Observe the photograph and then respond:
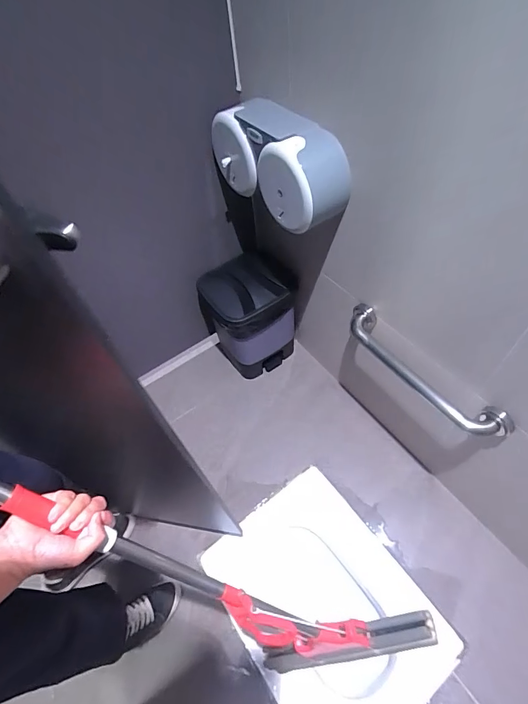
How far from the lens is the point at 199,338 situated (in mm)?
1430

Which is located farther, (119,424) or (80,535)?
(119,424)

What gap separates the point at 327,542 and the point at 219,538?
30.5cm

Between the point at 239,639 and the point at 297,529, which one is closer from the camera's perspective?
the point at 239,639

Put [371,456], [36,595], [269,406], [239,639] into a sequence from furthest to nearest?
[269,406] > [371,456] > [239,639] > [36,595]

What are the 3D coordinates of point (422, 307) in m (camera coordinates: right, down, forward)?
(0.370, -0.104, 0.877)

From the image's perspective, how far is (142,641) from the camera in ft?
3.033

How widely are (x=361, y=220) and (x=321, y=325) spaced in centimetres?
58.5

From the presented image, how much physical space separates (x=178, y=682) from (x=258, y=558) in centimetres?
32.1

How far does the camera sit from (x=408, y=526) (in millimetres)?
1015

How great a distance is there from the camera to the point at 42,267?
258 mm

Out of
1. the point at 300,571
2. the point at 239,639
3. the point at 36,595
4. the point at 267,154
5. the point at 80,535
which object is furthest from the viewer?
the point at 300,571

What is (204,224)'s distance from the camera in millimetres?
1161

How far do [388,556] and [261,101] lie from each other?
1186mm

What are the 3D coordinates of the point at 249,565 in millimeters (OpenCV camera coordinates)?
(-42, 596, 1050)

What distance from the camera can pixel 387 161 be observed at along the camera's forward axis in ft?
2.317

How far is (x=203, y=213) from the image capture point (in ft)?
3.692

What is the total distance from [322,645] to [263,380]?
781 millimetres

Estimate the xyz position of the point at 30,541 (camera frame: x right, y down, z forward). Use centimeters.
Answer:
(-26.1, 21.2, 42.0)

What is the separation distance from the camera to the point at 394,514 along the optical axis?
1036 millimetres

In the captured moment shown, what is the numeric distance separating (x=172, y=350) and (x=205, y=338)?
0.172 m

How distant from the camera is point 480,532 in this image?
94.7 centimetres

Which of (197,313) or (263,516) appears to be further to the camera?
(197,313)
